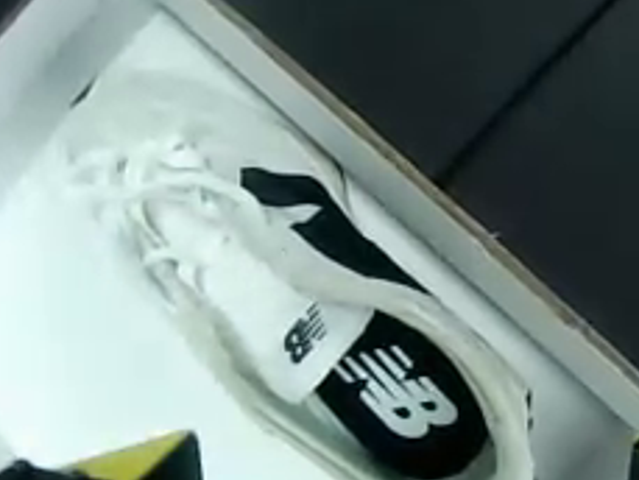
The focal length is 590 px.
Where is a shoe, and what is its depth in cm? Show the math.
Position in the image: (325, 336)
Edge pixels: (223, 378), (375, 243)
Size in pixels = sqrt((375 - 223)**2 + (378 - 243)**2) = 203 px
Actual size ~ 8.4 cm
Depth = focal length * actual size / size in pixels = 590 * 8.4 / 203 = 24.4 cm
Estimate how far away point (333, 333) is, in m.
0.225
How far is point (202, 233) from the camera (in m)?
0.235
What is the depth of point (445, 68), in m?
0.326
